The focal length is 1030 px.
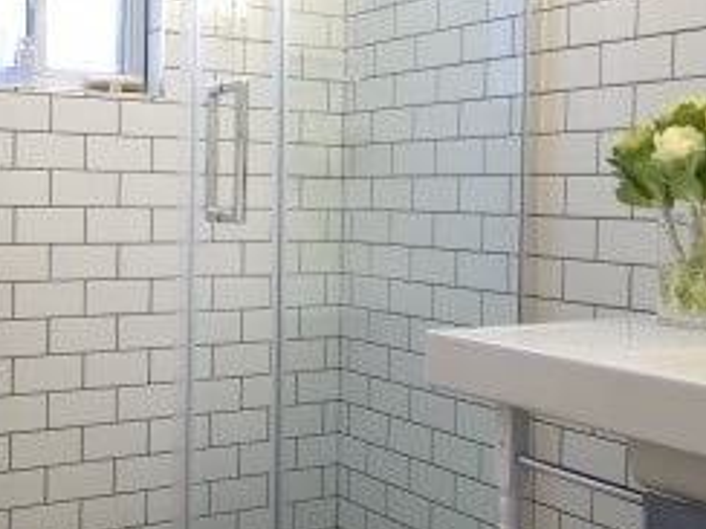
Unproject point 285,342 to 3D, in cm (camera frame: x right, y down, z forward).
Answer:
(-15, 16, 216)

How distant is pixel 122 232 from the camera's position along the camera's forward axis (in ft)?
8.29

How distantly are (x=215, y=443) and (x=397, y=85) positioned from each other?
2.87 ft

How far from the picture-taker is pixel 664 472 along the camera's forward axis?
4.75ft

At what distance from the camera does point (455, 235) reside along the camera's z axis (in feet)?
7.63

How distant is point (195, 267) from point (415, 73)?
0.68 meters

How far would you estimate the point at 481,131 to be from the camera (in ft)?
7.58

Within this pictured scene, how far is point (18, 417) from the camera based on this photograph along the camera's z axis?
2.43 metres

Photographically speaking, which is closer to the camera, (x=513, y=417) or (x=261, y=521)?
(x=513, y=417)

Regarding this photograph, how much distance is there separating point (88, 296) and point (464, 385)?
1.24 meters

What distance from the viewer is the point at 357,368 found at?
7.56ft

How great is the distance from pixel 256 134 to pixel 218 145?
0.08 metres

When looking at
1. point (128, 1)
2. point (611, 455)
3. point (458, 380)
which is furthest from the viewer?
point (128, 1)

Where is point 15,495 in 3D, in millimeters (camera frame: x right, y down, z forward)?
(-807, 549, 2441)

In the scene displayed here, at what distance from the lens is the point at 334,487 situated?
7.52 ft

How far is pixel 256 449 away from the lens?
7.16 ft

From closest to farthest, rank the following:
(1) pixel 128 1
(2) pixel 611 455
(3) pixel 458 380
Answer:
(3) pixel 458 380 → (2) pixel 611 455 → (1) pixel 128 1

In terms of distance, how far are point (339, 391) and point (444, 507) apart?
36 cm

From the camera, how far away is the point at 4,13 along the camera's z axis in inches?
95.4

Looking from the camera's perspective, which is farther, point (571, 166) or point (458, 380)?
point (571, 166)

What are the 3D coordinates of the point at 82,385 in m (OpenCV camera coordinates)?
(-0.67, 0.30, 2.51)

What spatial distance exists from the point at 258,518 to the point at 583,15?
4.10 ft
